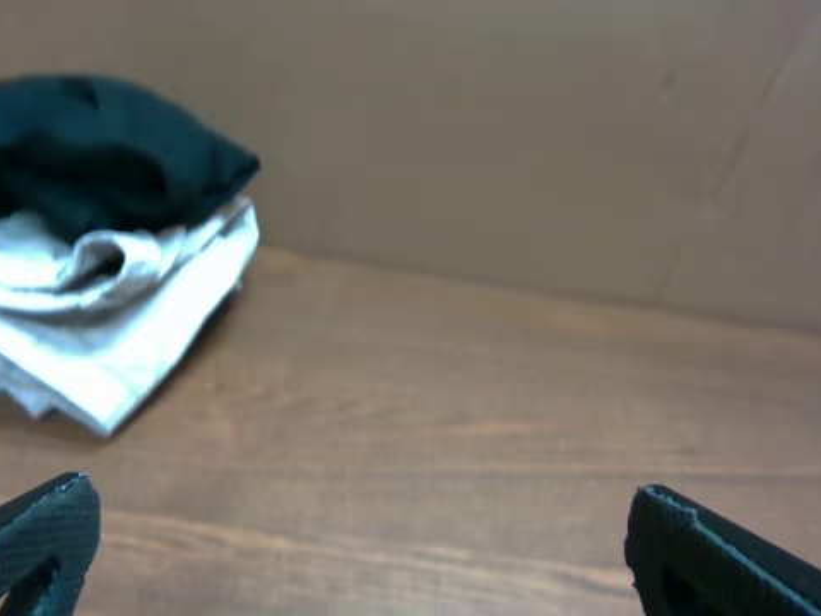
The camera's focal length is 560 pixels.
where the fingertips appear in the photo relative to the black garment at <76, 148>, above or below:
below
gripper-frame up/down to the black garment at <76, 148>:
1.5 centimeters up
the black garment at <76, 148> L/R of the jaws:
left
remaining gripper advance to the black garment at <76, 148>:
26.1 centimeters
